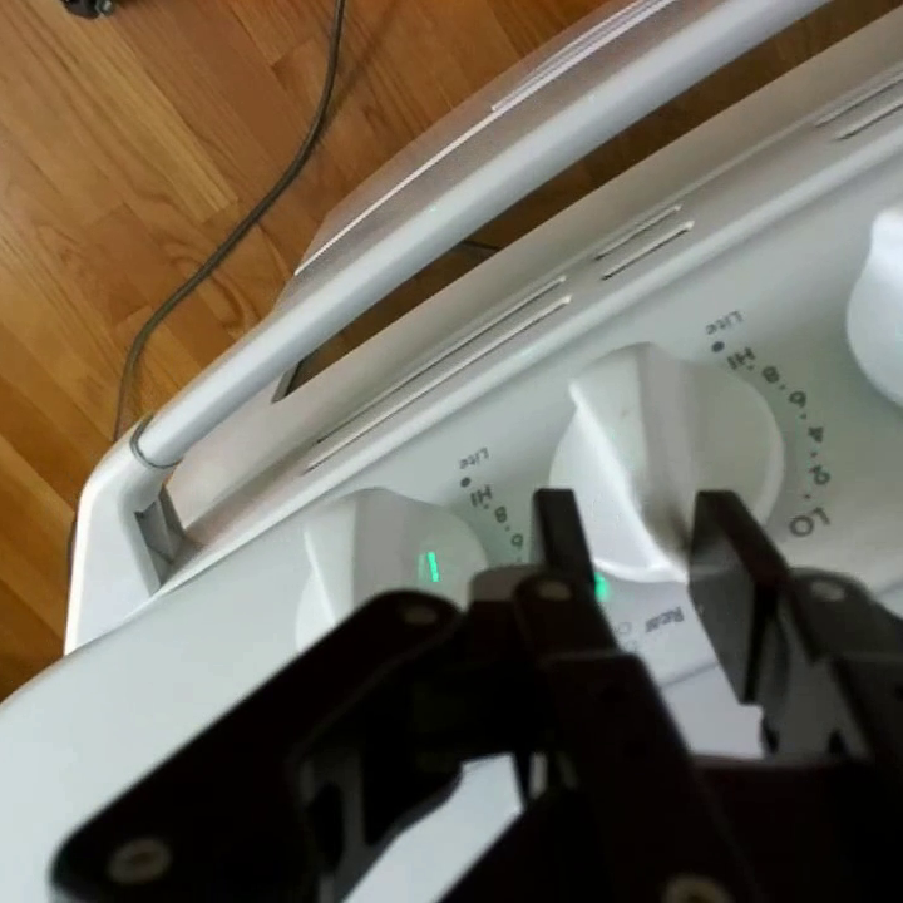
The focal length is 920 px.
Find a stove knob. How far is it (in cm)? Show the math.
Pixel: (384, 541)
Endpoints: (309, 575), (473, 533)
Size in the image = √((473 - 309)² + (575 - 533)²) = 169 px
Real size ≈ 3.9 cm
Depth = focal length · real size / size in the image = 920 · 3.9 / 169 = 21.2 cm
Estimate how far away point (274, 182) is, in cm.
106.8
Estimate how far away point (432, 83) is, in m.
1.009
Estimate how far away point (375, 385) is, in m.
0.353
